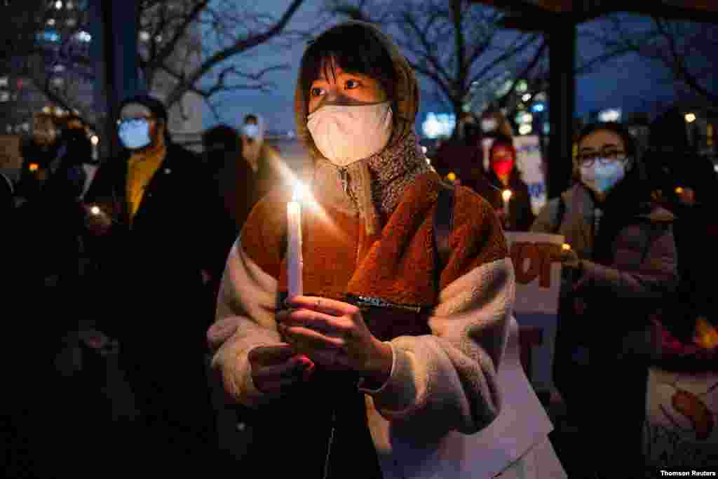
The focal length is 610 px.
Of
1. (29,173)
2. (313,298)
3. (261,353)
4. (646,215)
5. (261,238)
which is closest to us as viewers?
(313,298)

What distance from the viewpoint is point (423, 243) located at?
1.66 m

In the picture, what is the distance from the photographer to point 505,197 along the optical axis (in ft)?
12.6

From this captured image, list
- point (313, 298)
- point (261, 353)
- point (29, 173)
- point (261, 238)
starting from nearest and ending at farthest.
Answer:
point (313, 298)
point (261, 353)
point (261, 238)
point (29, 173)

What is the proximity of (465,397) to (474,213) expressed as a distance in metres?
0.49

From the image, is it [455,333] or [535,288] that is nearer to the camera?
[455,333]

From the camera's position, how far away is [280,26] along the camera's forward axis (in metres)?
9.62

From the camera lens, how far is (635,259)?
3.47 meters

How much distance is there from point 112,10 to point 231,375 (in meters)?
4.43

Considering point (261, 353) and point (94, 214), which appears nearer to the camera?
point (261, 353)

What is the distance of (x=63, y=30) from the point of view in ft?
30.7

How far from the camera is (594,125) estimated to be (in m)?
4.09

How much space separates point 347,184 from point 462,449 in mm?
827

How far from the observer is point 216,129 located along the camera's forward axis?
7293 mm

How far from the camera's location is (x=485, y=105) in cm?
2527

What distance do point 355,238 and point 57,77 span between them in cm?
1636

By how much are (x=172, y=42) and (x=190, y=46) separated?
822 millimetres

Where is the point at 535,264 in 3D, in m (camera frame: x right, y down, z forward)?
(1.08, 0.15, 3.73)

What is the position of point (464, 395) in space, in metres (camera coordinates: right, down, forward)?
(0.27, 0.39, 1.53)

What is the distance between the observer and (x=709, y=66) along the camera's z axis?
19484mm

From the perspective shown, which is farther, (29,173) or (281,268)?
(29,173)

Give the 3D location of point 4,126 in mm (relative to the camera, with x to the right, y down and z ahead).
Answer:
(-3042, -969, 5211)

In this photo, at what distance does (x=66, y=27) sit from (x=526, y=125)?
1165 cm
